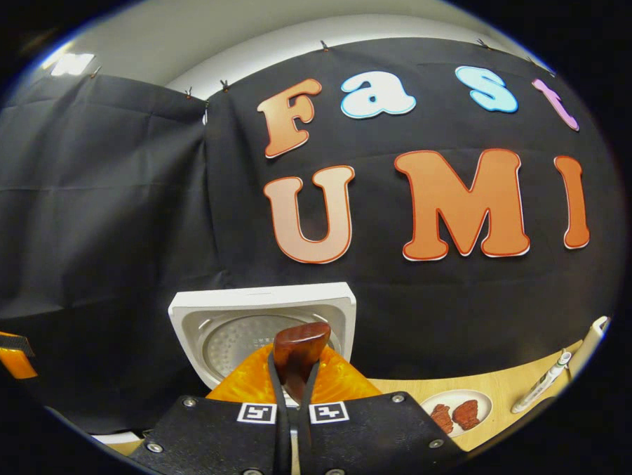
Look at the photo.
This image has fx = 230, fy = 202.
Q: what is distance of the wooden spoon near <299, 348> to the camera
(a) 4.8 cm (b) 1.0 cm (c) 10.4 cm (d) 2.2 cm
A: (c)
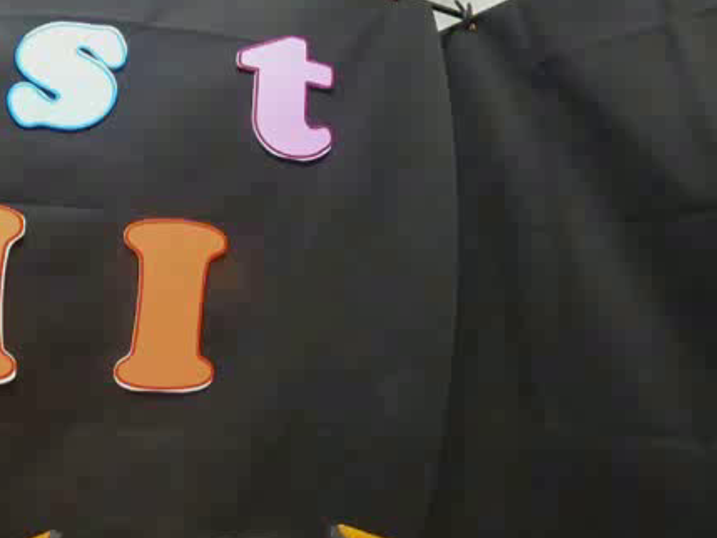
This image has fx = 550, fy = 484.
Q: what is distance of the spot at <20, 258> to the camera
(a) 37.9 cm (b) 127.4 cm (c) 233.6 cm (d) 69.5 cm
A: (d)
